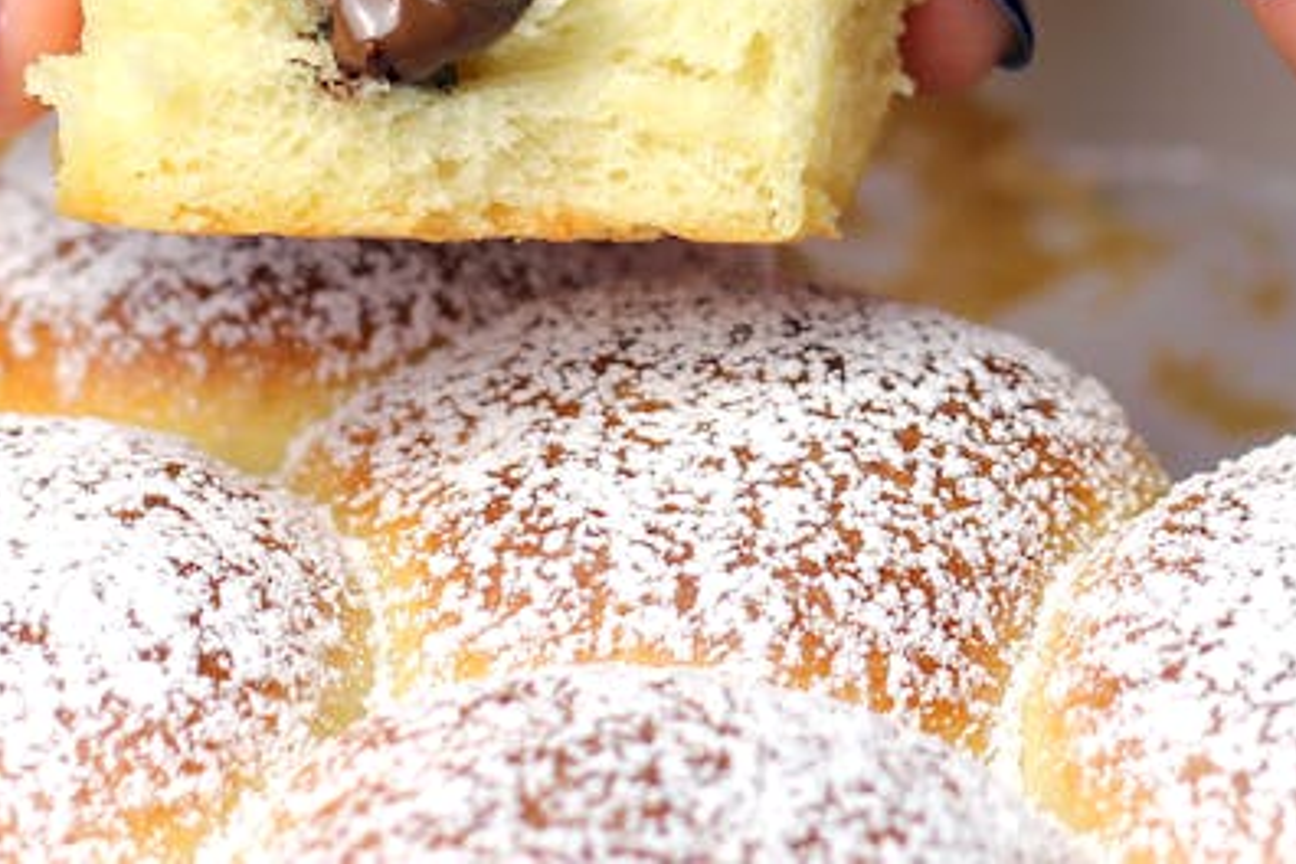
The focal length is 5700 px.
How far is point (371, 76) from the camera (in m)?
0.397
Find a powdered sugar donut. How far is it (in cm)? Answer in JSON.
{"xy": [731, 492], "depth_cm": 40.1}
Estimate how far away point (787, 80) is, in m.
0.398
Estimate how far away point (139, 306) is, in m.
0.436
